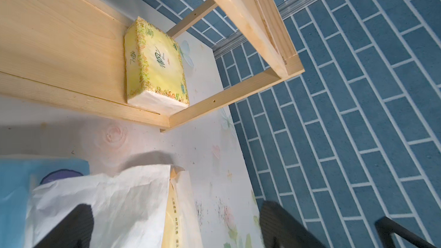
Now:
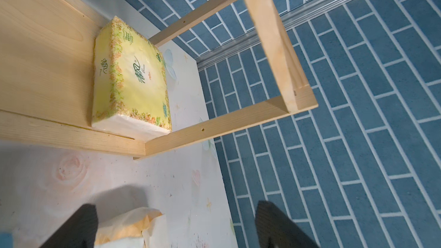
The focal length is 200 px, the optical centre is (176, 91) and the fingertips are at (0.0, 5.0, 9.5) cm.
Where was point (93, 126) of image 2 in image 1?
[128, 103]
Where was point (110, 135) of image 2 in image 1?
[141, 110]
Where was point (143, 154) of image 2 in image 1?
[168, 126]
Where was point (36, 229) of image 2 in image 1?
[96, 172]
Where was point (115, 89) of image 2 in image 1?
[143, 72]
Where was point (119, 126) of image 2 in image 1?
[147, 101]
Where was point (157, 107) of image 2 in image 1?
[176, 85]
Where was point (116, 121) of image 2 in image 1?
[145, 97]
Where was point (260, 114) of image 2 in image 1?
[259, 82]
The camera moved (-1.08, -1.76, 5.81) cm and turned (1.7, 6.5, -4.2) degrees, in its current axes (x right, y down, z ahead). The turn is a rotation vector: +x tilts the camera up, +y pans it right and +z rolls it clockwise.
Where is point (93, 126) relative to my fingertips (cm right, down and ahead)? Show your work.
Same point in image 1: (128, 103)
Lens distortion: small
Without the rotation = (128, 103) rotated by (-1.7, -6.5, 4.2) degrees = (102, 105)
Disparity in y = 105 - 126 = -21 px
Pixels from centre = 105 - 91 = 14 px
Depth = (focal length × move down - pixels from centre × move ahead) / disparity = (200 × (-1.76) - 14 × 5.81) / (-21) = (-352 - 81.34) / (-21) = -433.34 / (-21) = 20.6 cm
Right of the camera ≈ -8.6 cm
Down from the camera ≈ 3.4 cm
From the fingertips = (right, down, depth) - fingertips = (-8.6, 3.4, 20.6) - (0.0, 5.0, 9.5) = (-8.6, -1.6, 11.1) cm
If I closed now, would that point be between the fingertips? no
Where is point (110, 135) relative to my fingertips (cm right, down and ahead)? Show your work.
Same point in image 1: (141, 110)
Lens distortion: small, but non-square pixels can throw off triangulation
Depth by eye ≈ 22.8 cm
Right of the camera ≈ -7.5 cm
Down from the camera ≈ 4.6 cm
From the fingertips = (right, down, depth) - fingertips = (-7.5, 4.6, 22.8) - (0.0, 5.0, 9.5) = (-7.5, -0.4, 13.3) cm
If I closed now, would that point be between the fingertips? no
